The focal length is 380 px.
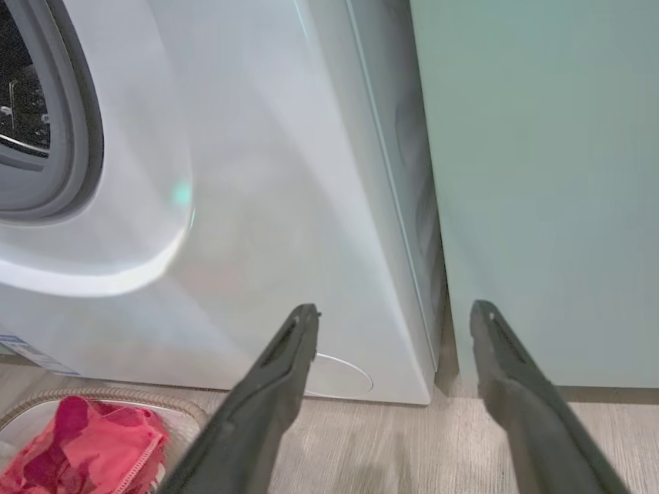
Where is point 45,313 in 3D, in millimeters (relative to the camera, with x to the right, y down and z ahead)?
(-305, 72, 448)

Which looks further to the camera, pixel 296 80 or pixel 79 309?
pixel 79 309

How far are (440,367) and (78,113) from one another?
1.382 feet

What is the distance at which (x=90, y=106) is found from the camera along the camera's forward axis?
0.240 m

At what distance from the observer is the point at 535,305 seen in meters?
0.242

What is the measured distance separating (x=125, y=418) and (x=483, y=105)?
431mm

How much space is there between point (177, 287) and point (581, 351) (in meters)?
0.331

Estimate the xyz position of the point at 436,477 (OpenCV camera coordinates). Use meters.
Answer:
(0.110, 0.241, 0.373)

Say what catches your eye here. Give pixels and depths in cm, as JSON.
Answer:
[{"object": "washing machine", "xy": [245, 205], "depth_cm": 23.5}, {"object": "blue-edged label", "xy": [21, 351], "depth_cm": 60.7}]

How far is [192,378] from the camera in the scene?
49.8cm

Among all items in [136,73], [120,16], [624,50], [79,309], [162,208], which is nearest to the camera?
[624,50]

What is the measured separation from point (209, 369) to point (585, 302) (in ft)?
1.313

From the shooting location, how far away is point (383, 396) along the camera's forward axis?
1.333ft

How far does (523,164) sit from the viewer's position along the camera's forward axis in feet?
0.561

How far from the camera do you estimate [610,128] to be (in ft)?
0.482

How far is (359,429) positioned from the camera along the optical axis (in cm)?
43.7

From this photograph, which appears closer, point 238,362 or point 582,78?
point 582,78

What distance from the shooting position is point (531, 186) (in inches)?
7.02
